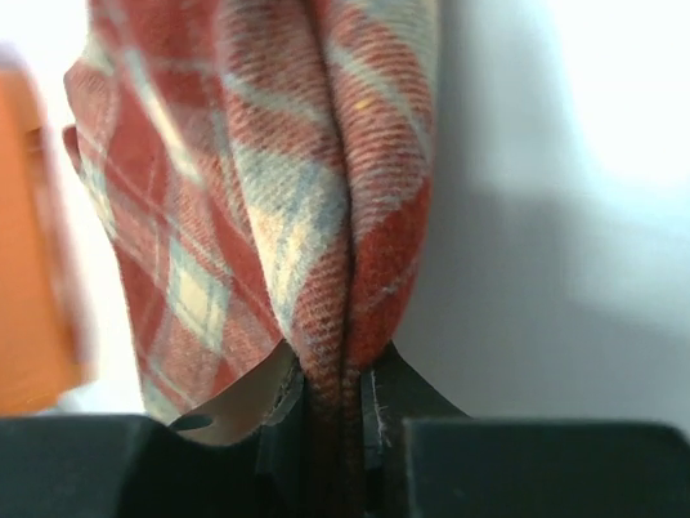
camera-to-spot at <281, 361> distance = 10 cm
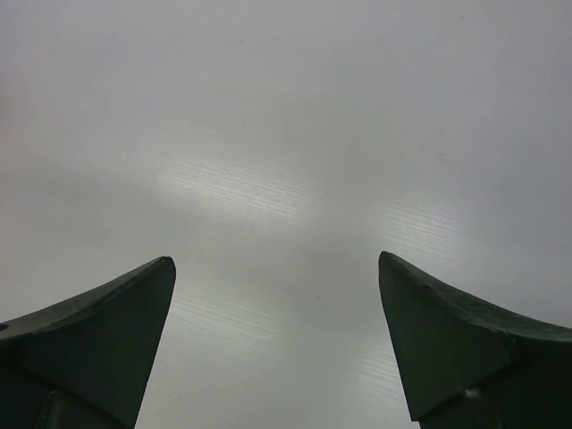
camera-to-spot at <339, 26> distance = 39 cm
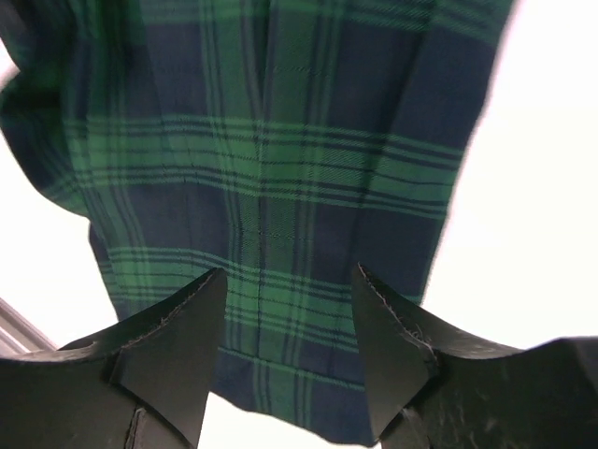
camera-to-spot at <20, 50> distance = 18 cm
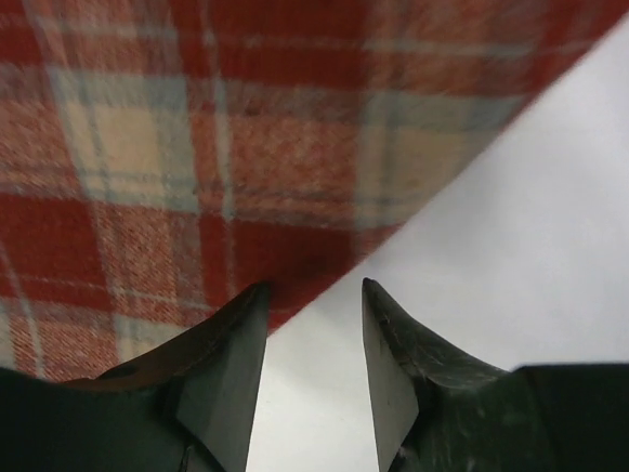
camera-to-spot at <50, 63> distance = 14 cm
